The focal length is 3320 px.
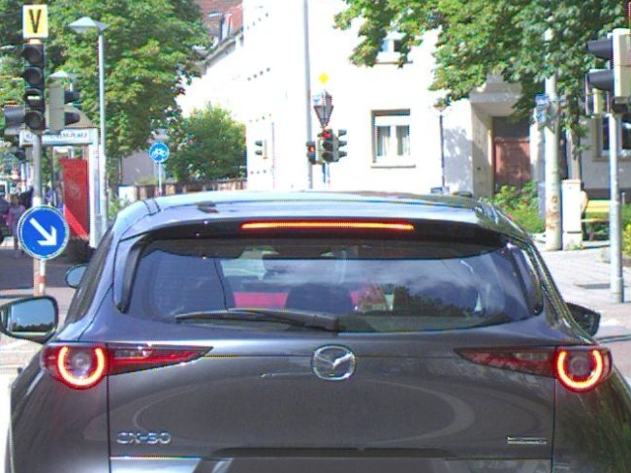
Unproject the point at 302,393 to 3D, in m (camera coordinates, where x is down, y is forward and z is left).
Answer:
(0.41, 8.74, 0.03)

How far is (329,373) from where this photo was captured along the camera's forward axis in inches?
344

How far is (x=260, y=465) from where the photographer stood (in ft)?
28.7

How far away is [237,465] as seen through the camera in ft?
28.8

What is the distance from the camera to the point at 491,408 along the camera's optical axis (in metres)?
8.79

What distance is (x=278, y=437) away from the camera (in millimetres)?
8758

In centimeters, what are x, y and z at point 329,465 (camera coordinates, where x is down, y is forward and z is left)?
(60, 881, -4)

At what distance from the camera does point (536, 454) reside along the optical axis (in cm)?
881

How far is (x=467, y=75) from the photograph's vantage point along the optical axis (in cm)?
7826

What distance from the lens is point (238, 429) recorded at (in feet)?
28.7

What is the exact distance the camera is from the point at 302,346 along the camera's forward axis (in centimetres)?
877
